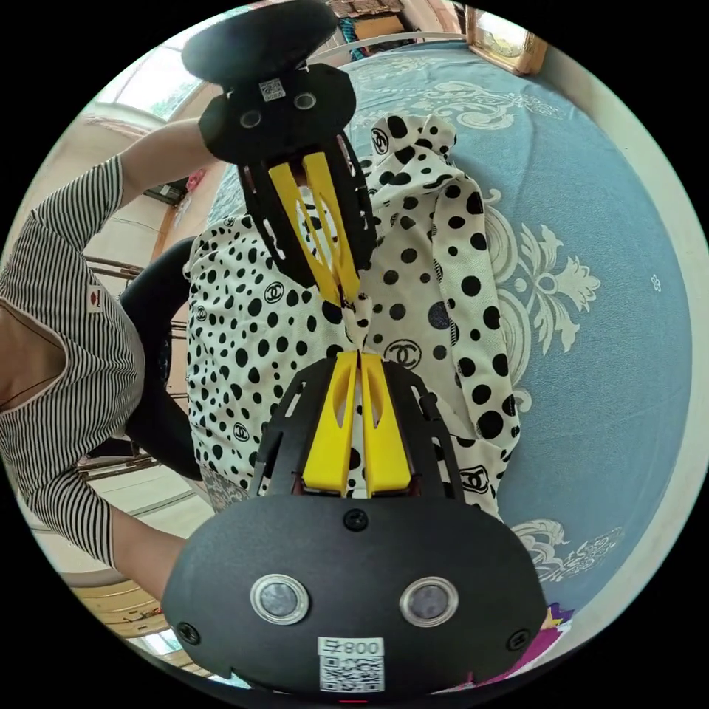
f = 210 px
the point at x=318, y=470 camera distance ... 2.4 in
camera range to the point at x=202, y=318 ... 13.4 in
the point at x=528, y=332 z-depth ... 6.1 in
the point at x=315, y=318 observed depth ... 9.6 in
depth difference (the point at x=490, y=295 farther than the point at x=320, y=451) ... 3.9 in
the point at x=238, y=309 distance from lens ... 11.7 in
